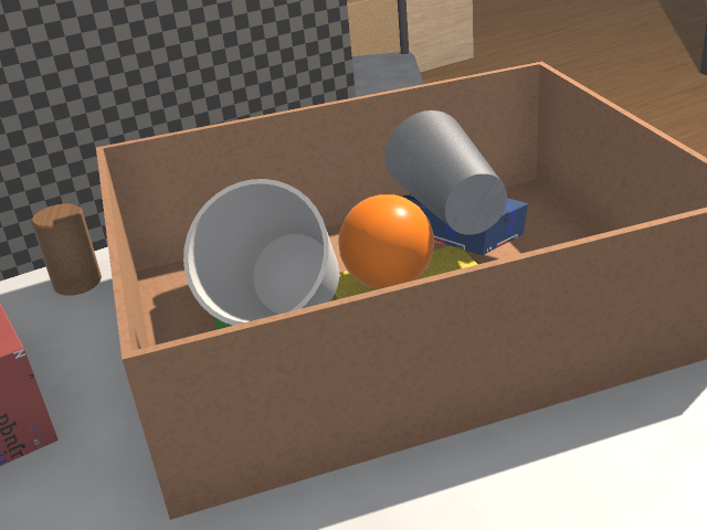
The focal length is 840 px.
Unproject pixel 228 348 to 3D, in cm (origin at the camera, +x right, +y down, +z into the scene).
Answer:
(-6.7, 4.5, 45.3)

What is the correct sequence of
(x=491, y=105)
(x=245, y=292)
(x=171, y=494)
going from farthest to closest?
(x=491, y=105)
(x=245, y=292)
(x=171, y=494)

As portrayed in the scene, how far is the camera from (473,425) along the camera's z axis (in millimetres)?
538

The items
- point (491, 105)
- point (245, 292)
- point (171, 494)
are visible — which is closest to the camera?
point (171, 494)

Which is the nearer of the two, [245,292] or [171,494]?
[171,494]

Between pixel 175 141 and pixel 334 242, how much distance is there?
0.536 ft

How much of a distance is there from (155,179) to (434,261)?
246mm

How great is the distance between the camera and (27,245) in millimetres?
1064

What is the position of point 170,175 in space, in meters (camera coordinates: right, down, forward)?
(-0.153, -0.075, 0.709)

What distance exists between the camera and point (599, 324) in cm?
52.8

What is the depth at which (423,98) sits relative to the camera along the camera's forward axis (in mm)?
744

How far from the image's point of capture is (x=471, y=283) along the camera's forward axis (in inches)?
18.93

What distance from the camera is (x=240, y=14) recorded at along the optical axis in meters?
1.072

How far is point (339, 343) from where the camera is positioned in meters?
0.474

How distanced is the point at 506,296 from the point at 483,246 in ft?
0.494

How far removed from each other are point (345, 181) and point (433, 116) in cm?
13.4

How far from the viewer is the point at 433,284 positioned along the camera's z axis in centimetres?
47.3

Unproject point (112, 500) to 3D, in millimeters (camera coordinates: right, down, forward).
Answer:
(-147, 144, 517)

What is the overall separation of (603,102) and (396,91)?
0.580 feet

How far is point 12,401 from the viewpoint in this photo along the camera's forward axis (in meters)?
0.537

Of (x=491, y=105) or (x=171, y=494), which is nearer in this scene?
(x=171, y=494)

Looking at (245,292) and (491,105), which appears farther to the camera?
(491,105)

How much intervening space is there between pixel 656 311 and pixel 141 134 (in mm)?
736
